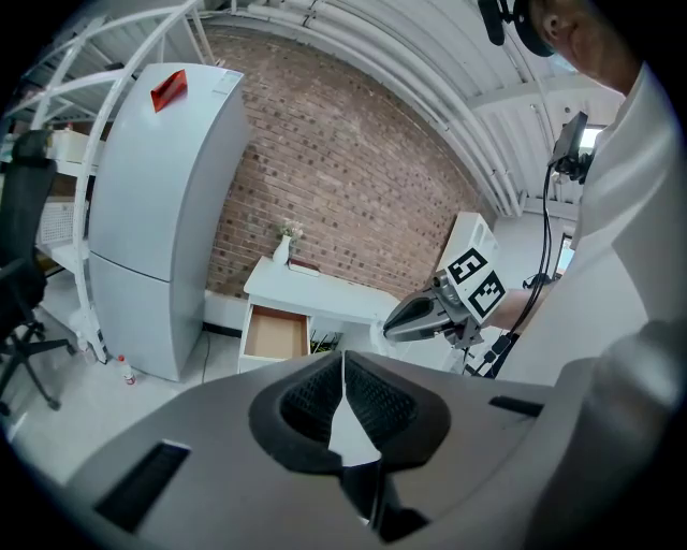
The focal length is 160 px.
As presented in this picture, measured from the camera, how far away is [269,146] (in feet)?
3.174

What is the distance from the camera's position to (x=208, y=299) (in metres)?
1.079

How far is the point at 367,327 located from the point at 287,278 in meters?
0.769

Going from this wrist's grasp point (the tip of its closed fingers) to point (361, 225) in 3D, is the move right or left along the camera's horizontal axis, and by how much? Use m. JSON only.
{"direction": "right", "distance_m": 0.115}

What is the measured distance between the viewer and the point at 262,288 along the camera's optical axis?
707mm

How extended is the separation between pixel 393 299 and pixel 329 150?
4.925ft

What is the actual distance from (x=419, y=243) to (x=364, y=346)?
128.5 centimetres

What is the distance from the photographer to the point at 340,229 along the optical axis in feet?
4.550

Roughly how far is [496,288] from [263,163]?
143.4 centimetres

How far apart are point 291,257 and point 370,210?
0.830m

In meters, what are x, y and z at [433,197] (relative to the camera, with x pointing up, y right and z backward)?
(0.871, 0.993, -1.660)

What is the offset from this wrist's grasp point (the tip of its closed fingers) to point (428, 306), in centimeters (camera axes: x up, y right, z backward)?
(-0.7, 13.3, -15.0)

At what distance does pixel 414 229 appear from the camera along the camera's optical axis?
169.4 cm

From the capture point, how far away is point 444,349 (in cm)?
153.4

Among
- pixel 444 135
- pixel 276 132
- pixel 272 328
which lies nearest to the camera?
pixel 272 328

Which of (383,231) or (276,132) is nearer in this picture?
(276,132)

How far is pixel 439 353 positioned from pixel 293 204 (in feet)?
6.868

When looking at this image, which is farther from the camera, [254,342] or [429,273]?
[429,273]

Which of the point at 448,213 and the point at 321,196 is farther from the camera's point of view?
the point at 448,213

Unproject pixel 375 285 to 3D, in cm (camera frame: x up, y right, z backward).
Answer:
(-14.6, 29.5, -172.5)

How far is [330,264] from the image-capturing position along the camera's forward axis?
1.453 meters

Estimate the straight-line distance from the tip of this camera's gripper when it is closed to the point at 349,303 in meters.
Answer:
0.950

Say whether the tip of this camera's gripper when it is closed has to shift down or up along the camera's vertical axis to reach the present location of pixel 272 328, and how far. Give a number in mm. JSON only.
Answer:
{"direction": "down", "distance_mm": 258}

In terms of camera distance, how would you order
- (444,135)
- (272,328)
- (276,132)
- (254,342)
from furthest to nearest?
(444,135), (276,132), (272,328), (254,342)

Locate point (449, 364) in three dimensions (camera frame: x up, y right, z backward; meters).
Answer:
(-1.126, 1.224, -1.608)

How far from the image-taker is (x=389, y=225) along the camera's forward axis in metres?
1.557

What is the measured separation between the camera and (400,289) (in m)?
1.894
